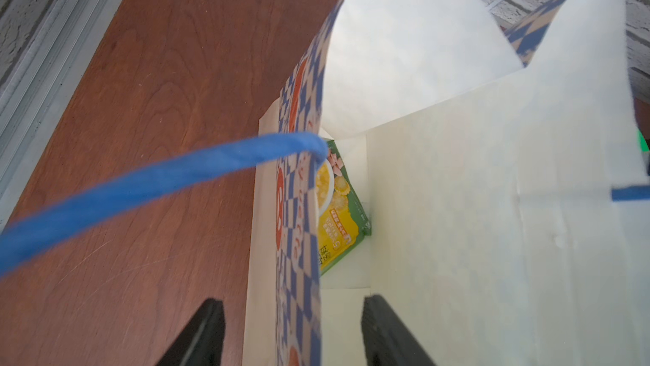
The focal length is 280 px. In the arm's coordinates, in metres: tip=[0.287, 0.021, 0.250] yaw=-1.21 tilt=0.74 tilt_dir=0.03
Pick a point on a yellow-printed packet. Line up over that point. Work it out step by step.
Yellow-printed packet: at (339, 208)
Where the gripper would land: (296, 305)
Gap right in the image ~ 0.118 m
Gap up in the image ~ 0.035 m
Image right, in the arm's axes = (cos(yaw), sin(yaw)) = (cos(-1.21), sin(-1.21)) = (0.353, -0.936)
Image up, in the arm's axes = (-sin(yaw), cos(yaw)) = (0.936, 0.353)
Move = gap right * image right + gap up * image up = 0.118 * (0.353, -0.936) + 0.035 * (0.936, 0.353) = (0.074, -0.098) m
Target = tip + move = (0.287, 0.021) + (0.074, -0.098) = (0.361, -0.077) m
Length of the move = sqrt(0.074**2 + (-0.098)**2) = 0.123 m
Lined up before moving (within 0.02 m)? 0.123 >= 0.02, so no
